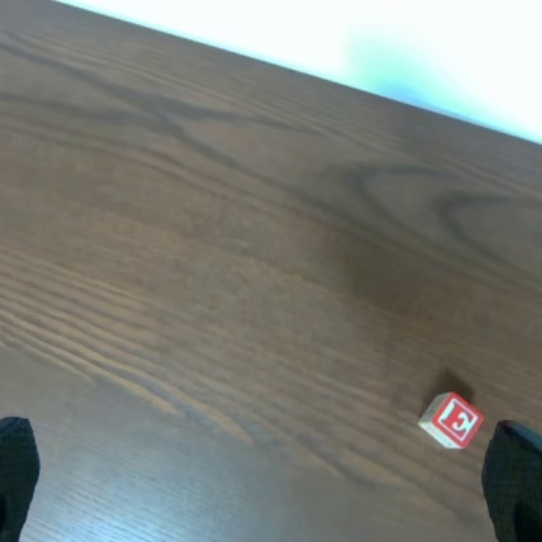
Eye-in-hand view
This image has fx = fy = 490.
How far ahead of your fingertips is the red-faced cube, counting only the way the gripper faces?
8.1 inches
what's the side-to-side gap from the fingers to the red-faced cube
5.7 inches to the right
